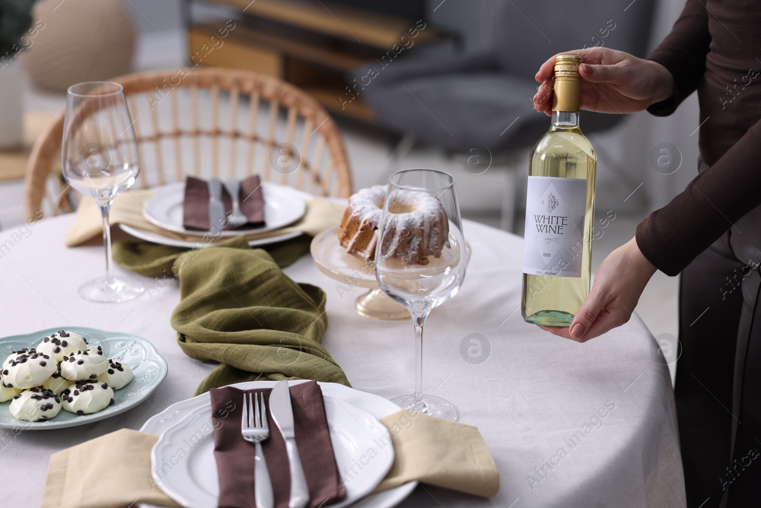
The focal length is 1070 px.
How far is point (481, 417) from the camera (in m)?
1.129
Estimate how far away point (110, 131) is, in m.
1.365
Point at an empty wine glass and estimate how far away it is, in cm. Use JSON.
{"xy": [421, 258], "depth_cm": 105.7}
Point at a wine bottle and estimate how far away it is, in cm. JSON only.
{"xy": [559, 210], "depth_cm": 116.9}
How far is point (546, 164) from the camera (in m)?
1.207
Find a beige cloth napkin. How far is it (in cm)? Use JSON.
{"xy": [134, 218], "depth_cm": 150.5}
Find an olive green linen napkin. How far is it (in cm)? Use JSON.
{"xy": [241, 312], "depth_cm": 124.6}
